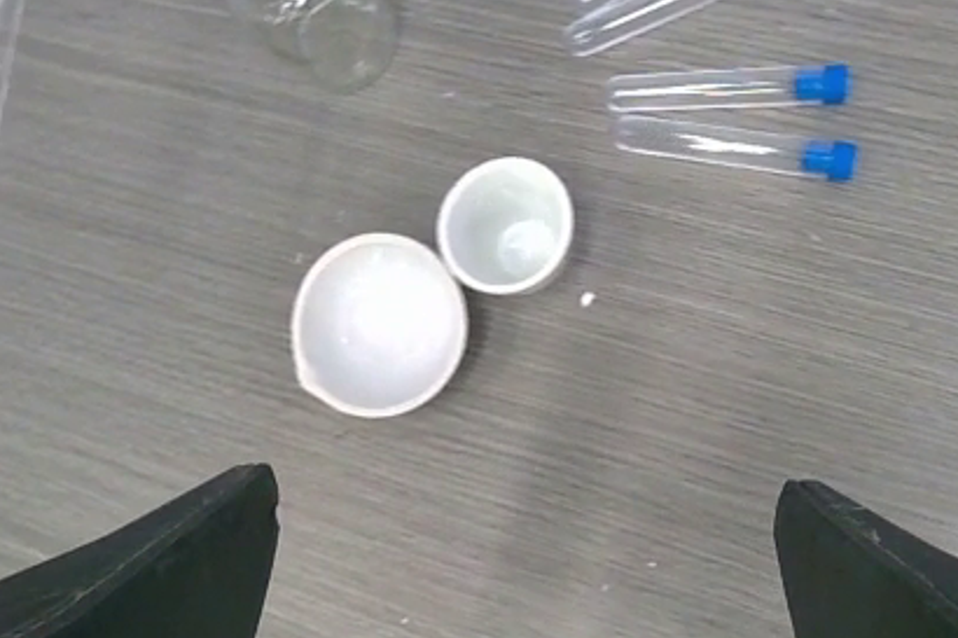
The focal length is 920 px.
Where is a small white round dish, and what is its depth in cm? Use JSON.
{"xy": [382, 309], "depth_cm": 33.0}
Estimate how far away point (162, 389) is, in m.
0.36
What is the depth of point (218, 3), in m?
0.37
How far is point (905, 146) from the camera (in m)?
0.31
